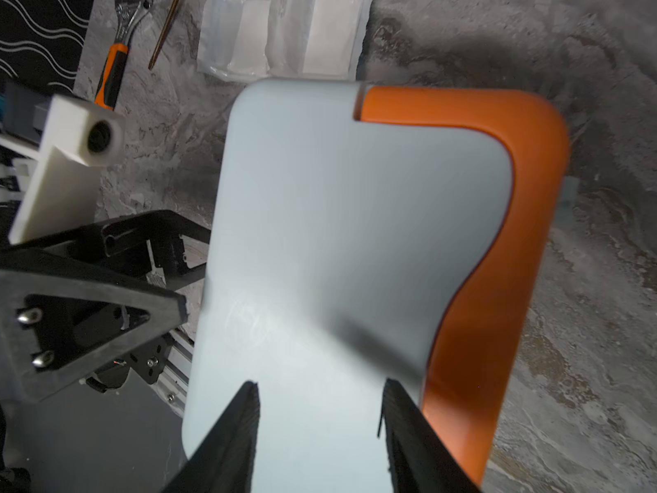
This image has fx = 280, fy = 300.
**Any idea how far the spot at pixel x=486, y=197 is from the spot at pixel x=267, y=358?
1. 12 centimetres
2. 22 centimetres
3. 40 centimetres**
1.

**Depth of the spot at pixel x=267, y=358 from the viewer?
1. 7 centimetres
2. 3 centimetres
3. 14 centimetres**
3.

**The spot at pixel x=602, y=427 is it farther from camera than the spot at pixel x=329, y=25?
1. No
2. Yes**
1.

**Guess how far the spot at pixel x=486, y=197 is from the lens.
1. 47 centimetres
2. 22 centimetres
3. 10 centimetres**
3.

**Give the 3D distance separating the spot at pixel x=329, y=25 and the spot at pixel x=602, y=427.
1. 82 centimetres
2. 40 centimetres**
2.

